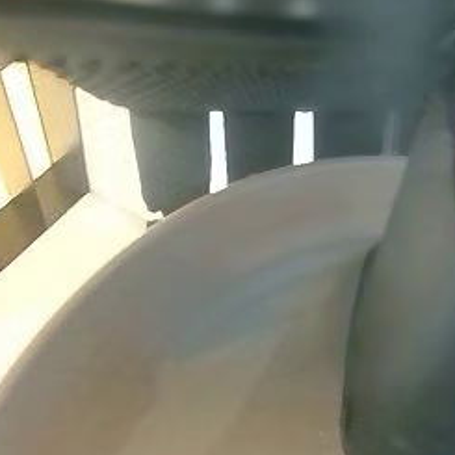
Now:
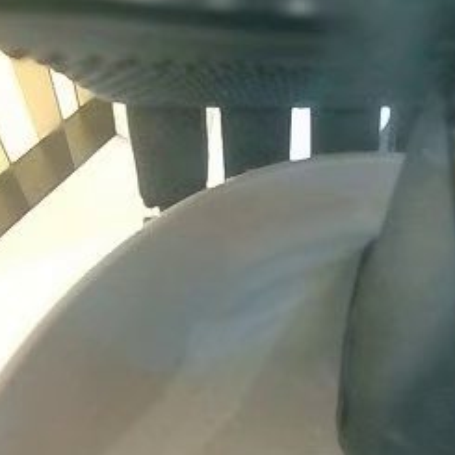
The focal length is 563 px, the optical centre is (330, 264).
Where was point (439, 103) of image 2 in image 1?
on the gripper
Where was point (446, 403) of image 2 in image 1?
on the gripper
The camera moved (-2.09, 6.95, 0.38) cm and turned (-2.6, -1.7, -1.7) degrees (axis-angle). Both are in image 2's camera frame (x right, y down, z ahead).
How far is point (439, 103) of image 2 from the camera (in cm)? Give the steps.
Same point in image 1: it moves with the camera, so can't triangulate
Estimated depth ≈ 6.4 cm
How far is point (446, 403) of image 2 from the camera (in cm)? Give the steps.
Same point in image 1: it moves with the camera, so can't triangulate
Estimated depth ≈ 7.5 cm
